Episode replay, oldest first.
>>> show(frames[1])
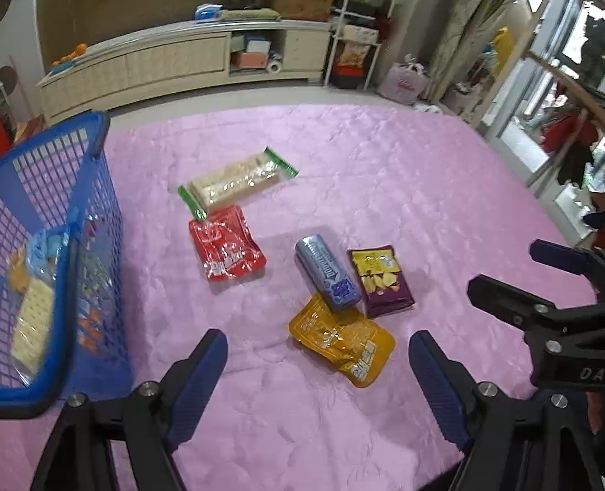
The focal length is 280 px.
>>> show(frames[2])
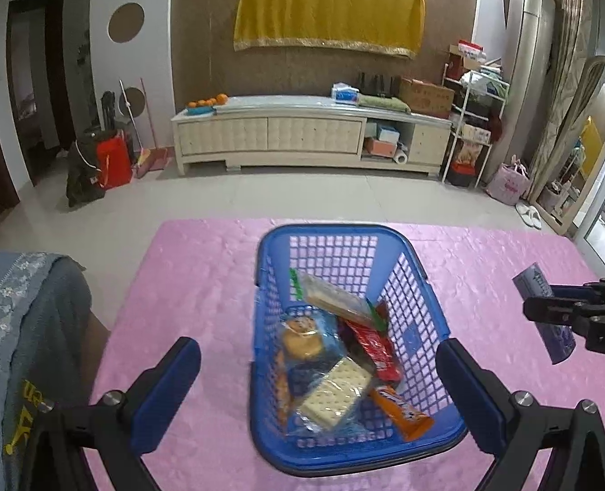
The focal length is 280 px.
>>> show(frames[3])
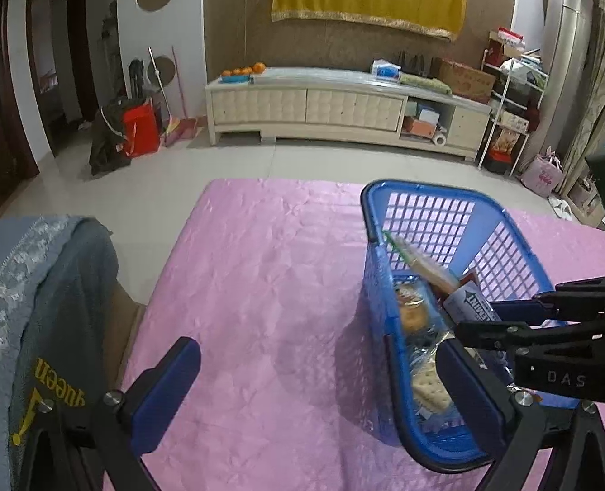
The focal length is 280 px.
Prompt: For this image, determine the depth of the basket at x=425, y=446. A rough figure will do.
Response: 10 centimetres.

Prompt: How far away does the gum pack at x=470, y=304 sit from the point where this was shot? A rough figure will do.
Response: 15 centimetres.

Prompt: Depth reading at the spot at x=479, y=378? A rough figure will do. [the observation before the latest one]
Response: 7 centimetres.

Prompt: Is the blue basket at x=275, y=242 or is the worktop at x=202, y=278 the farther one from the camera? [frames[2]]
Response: The worktop.

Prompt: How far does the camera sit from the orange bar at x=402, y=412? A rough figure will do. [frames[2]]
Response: 21 centimetres.

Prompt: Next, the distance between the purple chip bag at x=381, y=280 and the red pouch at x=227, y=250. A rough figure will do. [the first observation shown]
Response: 15 centimetres.

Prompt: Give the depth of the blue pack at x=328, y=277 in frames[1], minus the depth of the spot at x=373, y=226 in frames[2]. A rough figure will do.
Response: -8 centimetres.

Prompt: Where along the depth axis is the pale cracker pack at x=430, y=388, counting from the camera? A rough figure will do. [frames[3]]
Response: 19 centimetres.

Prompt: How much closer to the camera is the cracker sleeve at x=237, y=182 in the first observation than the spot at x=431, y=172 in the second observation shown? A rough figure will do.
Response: 133 centimetres.

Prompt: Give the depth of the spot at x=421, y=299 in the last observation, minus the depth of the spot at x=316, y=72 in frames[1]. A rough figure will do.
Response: -119 centimetres.

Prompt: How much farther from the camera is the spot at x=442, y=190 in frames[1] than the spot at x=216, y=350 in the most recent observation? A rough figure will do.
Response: 12 centimetres.

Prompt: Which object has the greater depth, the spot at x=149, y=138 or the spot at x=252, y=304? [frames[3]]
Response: The spot at x=149, y=138.

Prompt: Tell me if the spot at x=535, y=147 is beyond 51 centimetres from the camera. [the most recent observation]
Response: Yep.

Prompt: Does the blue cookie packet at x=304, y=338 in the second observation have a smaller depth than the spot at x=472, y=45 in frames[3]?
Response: Yep.

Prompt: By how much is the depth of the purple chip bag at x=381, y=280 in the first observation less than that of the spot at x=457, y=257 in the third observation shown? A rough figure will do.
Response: 5 centimetres.

